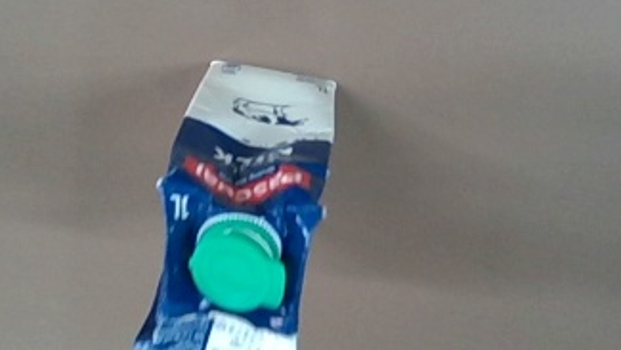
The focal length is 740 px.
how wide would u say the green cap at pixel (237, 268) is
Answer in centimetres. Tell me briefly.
3.3 cm or so.
